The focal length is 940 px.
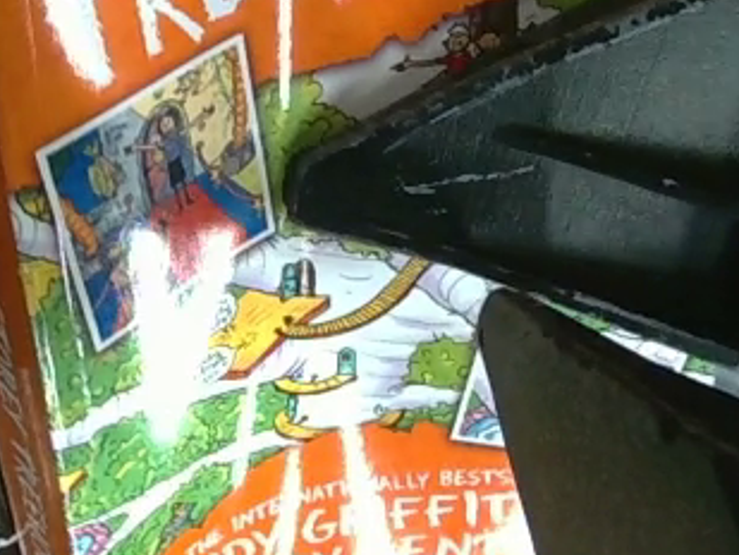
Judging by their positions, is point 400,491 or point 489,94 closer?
point 489,94

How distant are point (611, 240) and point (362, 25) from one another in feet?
0.171

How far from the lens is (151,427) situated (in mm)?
154

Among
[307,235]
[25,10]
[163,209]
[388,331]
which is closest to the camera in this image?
[25,10]

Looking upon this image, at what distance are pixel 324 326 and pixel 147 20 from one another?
2.73 inches

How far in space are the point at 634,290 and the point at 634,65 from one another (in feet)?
0.118

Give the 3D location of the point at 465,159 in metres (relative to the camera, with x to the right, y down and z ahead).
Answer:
(0.014, -0.018, 0.147)

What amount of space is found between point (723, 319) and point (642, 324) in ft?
0.040

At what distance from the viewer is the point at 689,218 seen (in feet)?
0.496

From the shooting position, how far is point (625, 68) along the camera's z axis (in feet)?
0.465

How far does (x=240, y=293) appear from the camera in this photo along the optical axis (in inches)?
6.00

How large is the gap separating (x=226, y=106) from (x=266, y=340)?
0.154 feet

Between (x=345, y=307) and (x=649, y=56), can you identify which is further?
(x=345, y=307)

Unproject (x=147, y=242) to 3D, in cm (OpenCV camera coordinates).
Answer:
(-3.2, -0.5, 13.3)

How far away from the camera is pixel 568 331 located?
0.130 m

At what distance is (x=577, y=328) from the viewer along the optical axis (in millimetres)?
130

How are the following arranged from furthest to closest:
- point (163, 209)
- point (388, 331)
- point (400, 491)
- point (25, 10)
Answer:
point (400, 491)
point (388, 331)
point (163, 209)
point (25, 10)

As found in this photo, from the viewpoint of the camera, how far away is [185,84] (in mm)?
125

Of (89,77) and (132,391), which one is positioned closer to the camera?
(89,77)

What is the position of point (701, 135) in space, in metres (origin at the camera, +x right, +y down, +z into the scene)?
(0.049, -0.022, 0.147)

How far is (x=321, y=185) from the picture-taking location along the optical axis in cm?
14.5

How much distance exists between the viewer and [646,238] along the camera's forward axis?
6.01 inches

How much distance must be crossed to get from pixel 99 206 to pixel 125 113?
0.045ft
